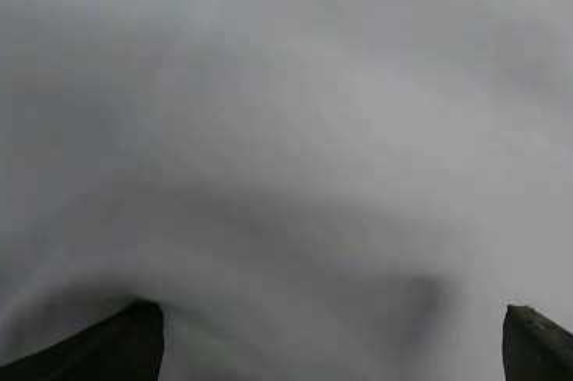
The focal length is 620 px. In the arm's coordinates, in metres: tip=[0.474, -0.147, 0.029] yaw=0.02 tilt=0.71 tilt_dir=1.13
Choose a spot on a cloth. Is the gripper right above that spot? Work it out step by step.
Cloth: at (339, 114)
Where the gripper would land: (311, 299)
Error right in the image ≈ 0.008 m
Error up in the image ≈ 0.048 m
Image right, in the arm's axes = (cos(yaw), sin(yaw)) = (cos(0.02), sin(0.02)) = (1.000, 0.020)
Image up, in the arm's axes = (-sin(yaw), cos(yaw)) = (-0.020, 1.000)
Move = error right · image right + error up · image up = 0.008 · (1.000, 0.020) + 0.048 · (-0.020, 1.000) = (0.007, 0.048) m
New position = tip + move = (0.474, -0.147) + (0.007, 0.048) = (0.481, -0.099) m
Distance to move = √(0.007² + 0.048²) = 0.049 m
Lined up (within 0.02 m)? 0.049 ≥ 0.02, so no
